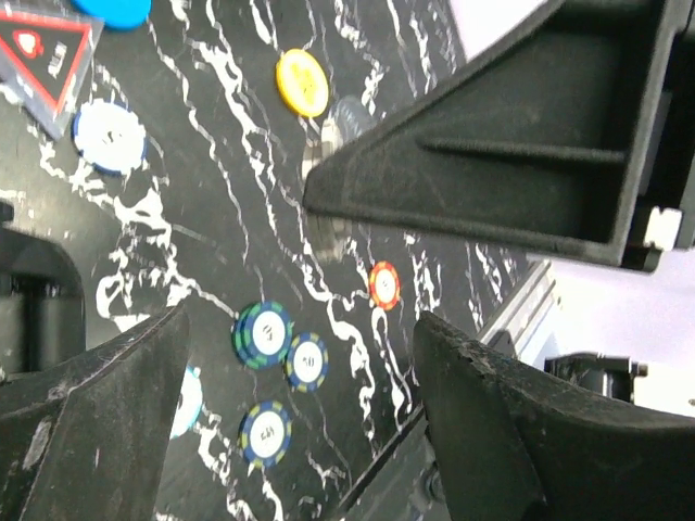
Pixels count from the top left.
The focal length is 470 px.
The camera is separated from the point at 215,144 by 0.30 m.
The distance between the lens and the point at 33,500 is 0.06 m.
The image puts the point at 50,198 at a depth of 0.22 m.
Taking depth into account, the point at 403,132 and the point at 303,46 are 0.28 m apart.
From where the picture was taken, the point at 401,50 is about 0.49 m away.
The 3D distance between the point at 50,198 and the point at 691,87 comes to 0.25 m.
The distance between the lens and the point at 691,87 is 0.12 m.
